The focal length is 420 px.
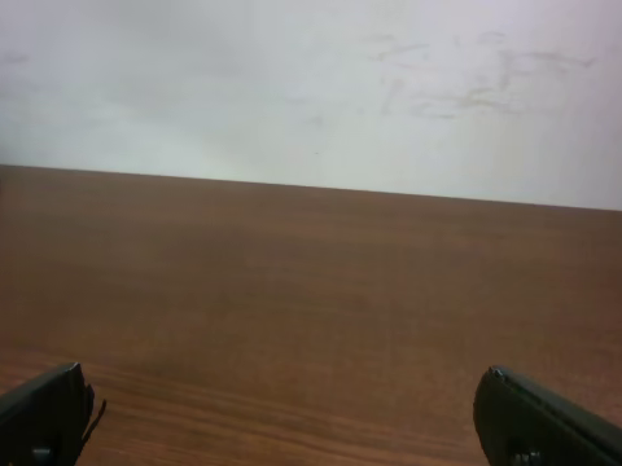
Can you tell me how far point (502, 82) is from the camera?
0.53 m

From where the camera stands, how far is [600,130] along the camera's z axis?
0.55 meters

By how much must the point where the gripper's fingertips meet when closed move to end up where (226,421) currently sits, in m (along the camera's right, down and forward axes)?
(-0.050, 0.092, 0.185)

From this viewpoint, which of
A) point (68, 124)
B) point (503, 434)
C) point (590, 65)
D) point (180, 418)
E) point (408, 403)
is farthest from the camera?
point (68, 124)

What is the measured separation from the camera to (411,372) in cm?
32.5

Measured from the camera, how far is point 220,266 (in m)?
0.44

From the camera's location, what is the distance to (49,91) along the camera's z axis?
611 millimetres

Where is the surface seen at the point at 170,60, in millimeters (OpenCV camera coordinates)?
(-195, -240, 567)

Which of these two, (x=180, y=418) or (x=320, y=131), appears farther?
(x=320, y=131)

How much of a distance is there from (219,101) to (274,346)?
38.5cm

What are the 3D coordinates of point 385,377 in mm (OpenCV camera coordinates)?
(55, 108, 319)

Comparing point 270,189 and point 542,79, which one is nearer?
point 542,79

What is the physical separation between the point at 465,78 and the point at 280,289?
0.35m

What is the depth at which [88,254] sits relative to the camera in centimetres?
45.0

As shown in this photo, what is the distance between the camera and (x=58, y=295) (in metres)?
0.39

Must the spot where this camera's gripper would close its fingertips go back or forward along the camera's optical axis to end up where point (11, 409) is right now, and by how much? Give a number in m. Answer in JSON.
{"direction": "back", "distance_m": 0.029}

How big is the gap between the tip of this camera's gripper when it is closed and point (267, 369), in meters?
0.24

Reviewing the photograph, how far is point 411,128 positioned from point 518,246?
202mm

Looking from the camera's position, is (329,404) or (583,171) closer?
(329,404)

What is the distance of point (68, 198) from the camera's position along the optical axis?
572 millimetres

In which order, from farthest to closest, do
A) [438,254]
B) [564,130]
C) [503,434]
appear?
[564,130], [438,254], [503,434]

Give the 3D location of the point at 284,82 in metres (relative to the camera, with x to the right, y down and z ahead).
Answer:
(-0.037, -0.203, 0.563)

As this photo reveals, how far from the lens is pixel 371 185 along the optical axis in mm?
622

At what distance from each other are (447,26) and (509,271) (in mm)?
294

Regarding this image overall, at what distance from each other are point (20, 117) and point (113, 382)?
555 mm

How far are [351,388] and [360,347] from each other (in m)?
0.04

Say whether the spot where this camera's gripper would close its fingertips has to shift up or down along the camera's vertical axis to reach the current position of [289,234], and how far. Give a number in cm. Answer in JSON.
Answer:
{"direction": "up", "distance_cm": 3.2}
